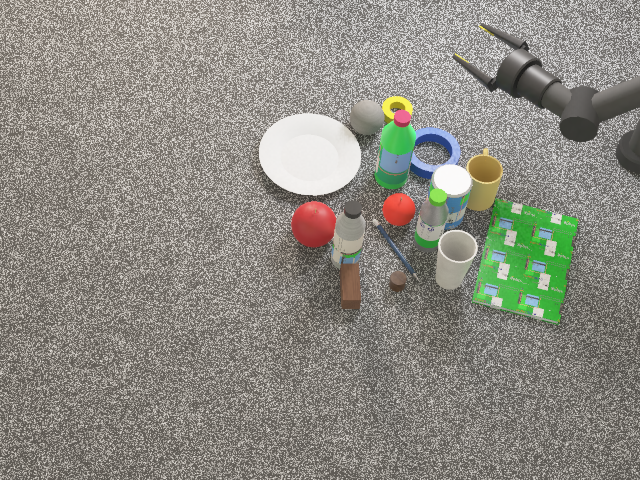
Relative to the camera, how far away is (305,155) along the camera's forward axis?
244.2 centimetres

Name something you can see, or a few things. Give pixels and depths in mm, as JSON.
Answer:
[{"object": "plate", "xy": [309, 154], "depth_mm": 2444}, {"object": "cup", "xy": [454, 258], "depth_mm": 2303}]

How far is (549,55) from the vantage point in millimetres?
2632

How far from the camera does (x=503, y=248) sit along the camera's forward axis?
92.43 inches

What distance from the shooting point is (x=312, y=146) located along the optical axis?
8.056 ft

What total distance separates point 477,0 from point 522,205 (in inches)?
21.00

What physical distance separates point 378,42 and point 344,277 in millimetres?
591

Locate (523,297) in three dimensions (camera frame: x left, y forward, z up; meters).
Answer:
(-0.363, 2.293, -0.102)

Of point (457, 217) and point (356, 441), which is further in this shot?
point (457, 217)

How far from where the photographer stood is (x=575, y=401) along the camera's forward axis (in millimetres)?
2197

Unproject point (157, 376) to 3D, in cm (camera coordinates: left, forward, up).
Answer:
(27.4, 216.9, -23.0)

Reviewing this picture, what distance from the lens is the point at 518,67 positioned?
226.3 cm

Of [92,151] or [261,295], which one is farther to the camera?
[92,151]

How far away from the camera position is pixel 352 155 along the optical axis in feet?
8.00

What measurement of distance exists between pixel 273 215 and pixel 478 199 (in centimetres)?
37.9

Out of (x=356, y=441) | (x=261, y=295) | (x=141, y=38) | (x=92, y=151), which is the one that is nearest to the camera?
(x=356, y=441)

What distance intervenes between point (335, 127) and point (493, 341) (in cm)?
52.8

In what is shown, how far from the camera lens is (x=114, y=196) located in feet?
7.76
